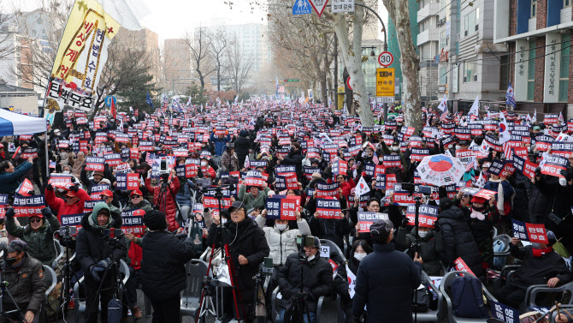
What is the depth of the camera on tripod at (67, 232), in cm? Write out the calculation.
Edges: (59, 231), (77, 231)
Real size ≈ 20.9 cm
Size in the image = 77 - 59 = 18 px
Focal length ≈ 570 px
Depth = focal length * real size / size in the image = 570 * 20.9 / 18 = 661.8 cm
